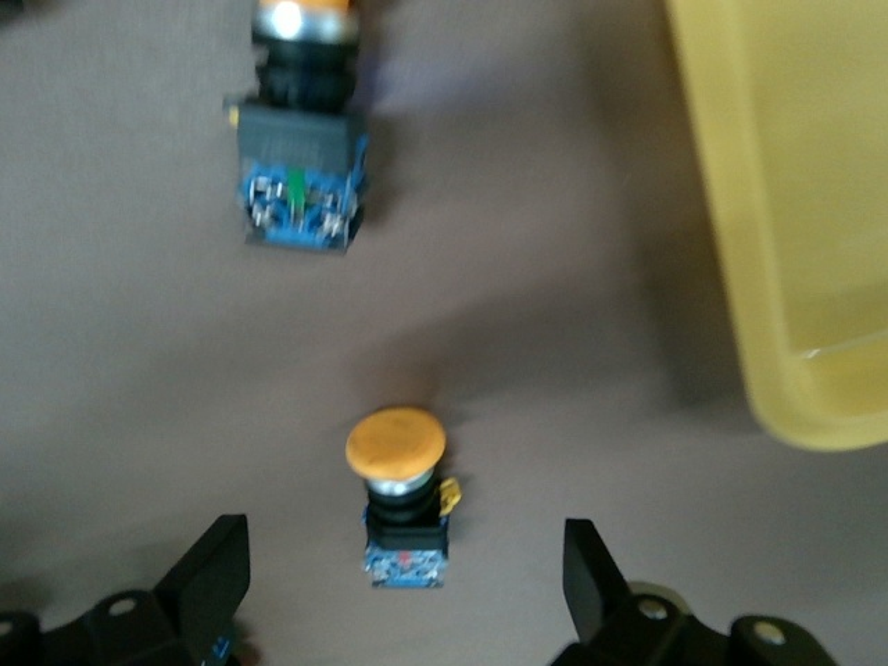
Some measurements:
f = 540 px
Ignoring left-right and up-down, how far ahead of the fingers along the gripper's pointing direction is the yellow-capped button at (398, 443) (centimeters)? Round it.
4

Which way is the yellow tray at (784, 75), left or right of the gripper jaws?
right

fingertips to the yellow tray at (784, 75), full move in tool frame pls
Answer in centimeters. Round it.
right: 11 / up: 14 / forward: 1

